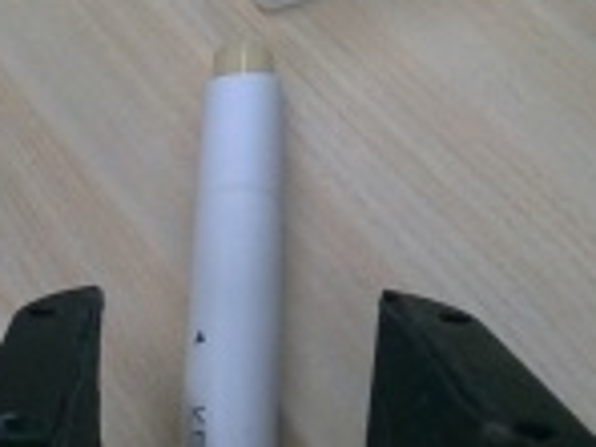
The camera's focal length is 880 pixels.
From the white pen at (231, 336) to pixel (163, 94) it is 50 millimeters.
The camera is separated from the white pen at (231, 336) by 120 millimeters.
Pixel (481, 432) lies at roughly 72 millimeters from the camera.
Looking through the camera, pixel (360, 203) is about 143 millimeters away.
Between pixel (42, 332) and pixel (509, 82), the greater distance from the camera belongs to pixel (509, 82).
The image puts pixel (360, 199) at a depth of 143 millimeters.
